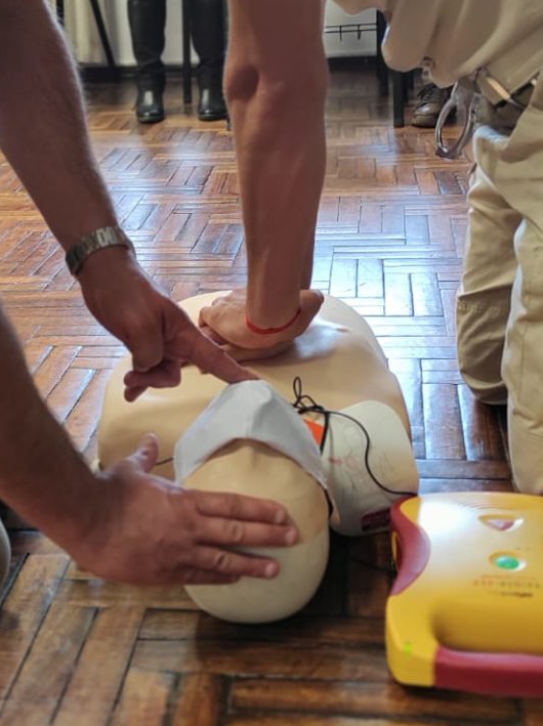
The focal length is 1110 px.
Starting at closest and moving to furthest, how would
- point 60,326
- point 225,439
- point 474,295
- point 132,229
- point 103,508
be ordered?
point 103,508 → point 225,439 → point 474,295 → point 60,326 → point 132,229

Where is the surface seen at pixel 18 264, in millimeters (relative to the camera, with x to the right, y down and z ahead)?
(-515, -201, 2229)

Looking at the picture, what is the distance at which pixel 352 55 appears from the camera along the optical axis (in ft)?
14.4

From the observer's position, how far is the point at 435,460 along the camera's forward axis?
4.79 ft

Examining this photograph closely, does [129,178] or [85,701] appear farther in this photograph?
[129,178]

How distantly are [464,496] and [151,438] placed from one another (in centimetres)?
36

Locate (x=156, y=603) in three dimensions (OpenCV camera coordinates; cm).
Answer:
(-12, 25, 118)

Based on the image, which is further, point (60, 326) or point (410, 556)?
point (60, 326)

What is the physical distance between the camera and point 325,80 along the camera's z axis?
1233mm

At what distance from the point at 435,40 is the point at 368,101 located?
2612 millimetres

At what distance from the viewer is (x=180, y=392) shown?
1319 millimetres

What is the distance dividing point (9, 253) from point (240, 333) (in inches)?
43.2

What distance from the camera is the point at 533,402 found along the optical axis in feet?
4.16

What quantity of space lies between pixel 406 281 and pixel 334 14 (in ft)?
8.24

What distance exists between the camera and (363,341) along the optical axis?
143cm

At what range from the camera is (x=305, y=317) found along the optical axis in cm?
139

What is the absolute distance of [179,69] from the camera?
14.3 ft

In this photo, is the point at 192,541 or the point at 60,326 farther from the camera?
the point at 60,326

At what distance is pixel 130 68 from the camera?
4.42 m

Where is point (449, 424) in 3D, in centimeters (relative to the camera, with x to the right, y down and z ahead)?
(24, 8, 154)

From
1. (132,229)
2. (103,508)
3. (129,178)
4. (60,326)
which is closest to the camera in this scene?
(103,508)

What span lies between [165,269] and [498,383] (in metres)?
0.84

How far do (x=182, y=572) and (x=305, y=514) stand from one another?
187 millimetres
